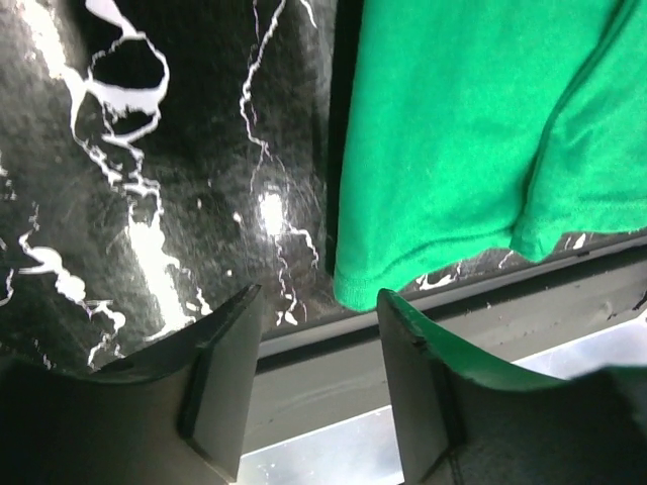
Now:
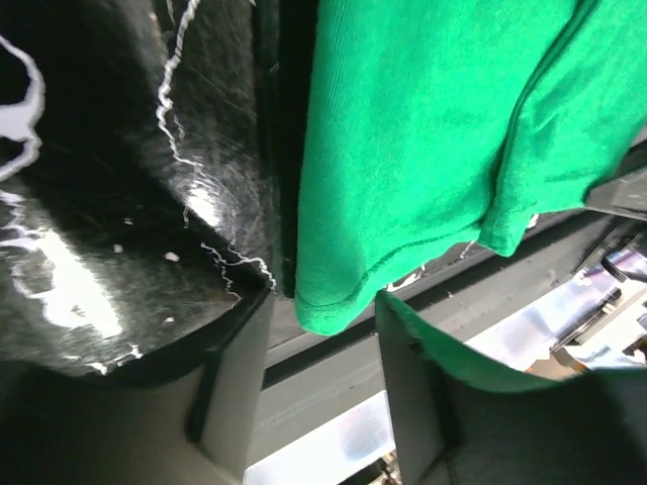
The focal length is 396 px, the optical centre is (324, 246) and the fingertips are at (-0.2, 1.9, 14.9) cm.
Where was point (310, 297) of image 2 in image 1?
[345, 270]
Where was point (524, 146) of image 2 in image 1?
[554, 158]
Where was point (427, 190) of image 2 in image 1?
[458, 191]
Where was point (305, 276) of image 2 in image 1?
[342, 250]
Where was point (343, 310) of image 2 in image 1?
[373, 288]
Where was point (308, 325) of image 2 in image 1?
[343, 298]
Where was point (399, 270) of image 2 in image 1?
[431, 263]
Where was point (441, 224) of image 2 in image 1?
[472, 225]
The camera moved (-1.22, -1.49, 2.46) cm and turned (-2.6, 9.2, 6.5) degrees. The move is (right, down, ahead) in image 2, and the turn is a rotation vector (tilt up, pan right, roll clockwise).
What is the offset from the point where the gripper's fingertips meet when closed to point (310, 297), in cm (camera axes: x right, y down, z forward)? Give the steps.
Same point in image 1: (345, 270)
Lens distortion: small
Corrected for the turn = (345, 270) rotated by (2.6, -9.2, -6.5) degrees = (283, 253)
Shift in y = 253 - 297 = -44 px
Pixels from centre = 253 - 246 = 7 px
Depth = (focal length * move down - pixels from centre * move ahead) / shift = (396 * (-1.49) - 7 * 2.46) / (-44) = (-590.04 - 17.22) / (-44) = -607.26 / (-44) = 13.8 cm
Right of the camera = (x - centre x) * depth / focal length = (310 - 324) * 13.8 / 396 = -0.5 cm
Down from the camera = (y - centre y) * depth / focal length = (297 - 246) * 13.8 / 396 = 1.8 cm
Offset = (right, down, depth) - fingertips = (-0.5, 1.8, 13.8) - (-0.2, 1.9, 14.9) = (-0.3, -0.1, -1.1) cm
If I closed now, would that point be between the fingertips? yes
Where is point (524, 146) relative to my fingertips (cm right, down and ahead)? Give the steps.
Same point in image 1: (554, 158)
Lens distortion: small
Corrected for the turn = (554, 158) rotated by (2.6, -9.2, -6.5) degrees = (467, 126)
Shift in x = 467 - 524 = -57 px
Pixels from centre = 467 - 324 = 143 px
Depth = (focal length * move right - pixels from centre * move ahead) / shift = (396 * (-1.22) - 143 * 2.46) / (-57) = (-483.12 - 351.78) / (-57) = -834.9 / (-57) = 14.6 cm
Right of the camera = (x - centre x) * depth / focal length = (524 - 324) * 14.6 / 396 = 7.4 cm
Down from the camera = (y - centre y) * depth / focal length = (146 - 246) * 14.6 / 396 = -3.7 cm
Offset = (right, down, depth) - fingertips = (7.4, -3.7, 14.6) - (-0.2, 1.9, 14.9) = (7.6, -5.6, -0.3) cm
If I closed now, would that point be between the fingertips? no
